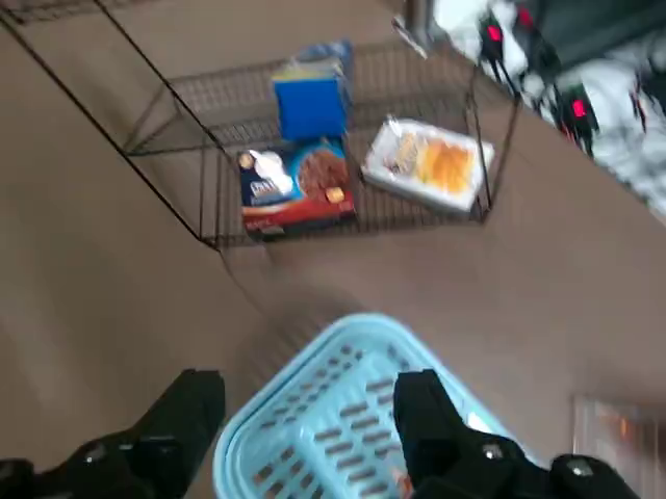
- the point at (347, 333) depth value: 383 mm
- measured depth of the point at (367, 271): 579 mm
- distance camera to the pale snack pack at (429, 160): 552 mm
- camera distance difference the point at (58, 190) vs the point at (574, 289): 173 mm
- the red-and-dark pack at (297, 187) distance to camera: 560 mm
- viewer distance to the basket at (335, 419): 531 mm
